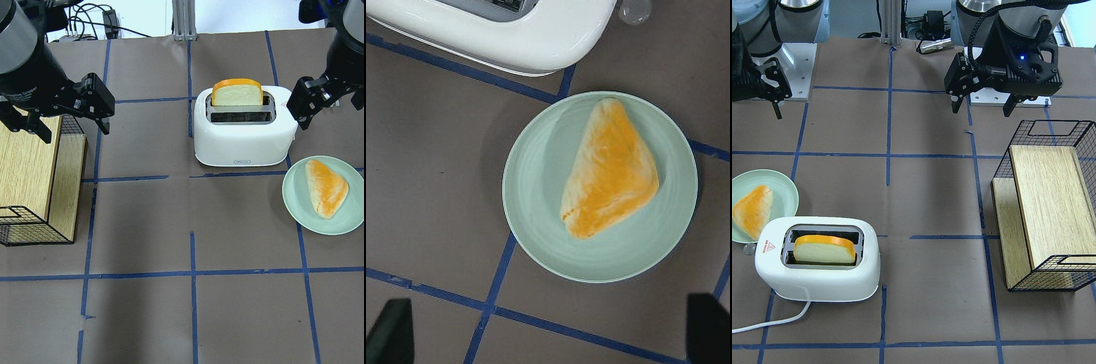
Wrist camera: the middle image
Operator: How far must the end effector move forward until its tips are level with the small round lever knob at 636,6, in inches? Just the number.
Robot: 6.9
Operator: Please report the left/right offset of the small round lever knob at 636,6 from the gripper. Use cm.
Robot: right by 7.5
